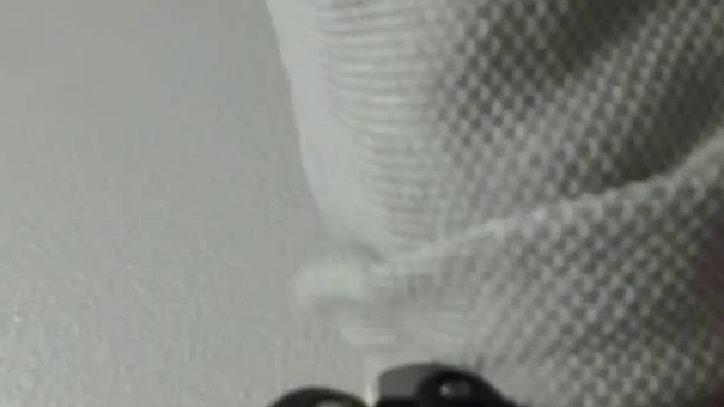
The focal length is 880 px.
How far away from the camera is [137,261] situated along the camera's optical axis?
0.60m

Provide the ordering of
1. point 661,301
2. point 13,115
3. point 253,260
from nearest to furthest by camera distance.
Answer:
point 661,301
point 253,260
point 13,115

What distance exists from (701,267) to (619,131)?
2.1 cm

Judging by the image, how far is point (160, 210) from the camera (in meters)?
0.64

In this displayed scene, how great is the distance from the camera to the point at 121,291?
58.4cm

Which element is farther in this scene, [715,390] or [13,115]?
[13,115]

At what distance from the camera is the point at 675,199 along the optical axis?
109mm

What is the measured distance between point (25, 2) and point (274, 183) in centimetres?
52.9

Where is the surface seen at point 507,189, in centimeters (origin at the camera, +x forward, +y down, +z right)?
(11.8, -0.2, 2.0)

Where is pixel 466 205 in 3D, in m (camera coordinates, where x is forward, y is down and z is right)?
(0.122, 0.000, 0.014)

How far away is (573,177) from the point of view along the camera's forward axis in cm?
11.4

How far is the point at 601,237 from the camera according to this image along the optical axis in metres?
0.11

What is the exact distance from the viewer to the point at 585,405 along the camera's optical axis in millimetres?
116

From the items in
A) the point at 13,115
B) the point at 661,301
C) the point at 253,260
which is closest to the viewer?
the point at 661,301

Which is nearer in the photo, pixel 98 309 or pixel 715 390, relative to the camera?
pixel 715 390

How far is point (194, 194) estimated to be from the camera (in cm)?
64.5

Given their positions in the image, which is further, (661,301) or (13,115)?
(13,115)

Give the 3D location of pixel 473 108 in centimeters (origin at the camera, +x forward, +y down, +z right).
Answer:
(11.7, -1.2, 1.5)

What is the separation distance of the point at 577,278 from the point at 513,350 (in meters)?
0.01

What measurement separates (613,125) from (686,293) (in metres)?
0.02

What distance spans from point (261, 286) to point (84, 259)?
14.8cm

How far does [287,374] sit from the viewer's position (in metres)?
0.50

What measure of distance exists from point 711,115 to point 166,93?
68.8cm
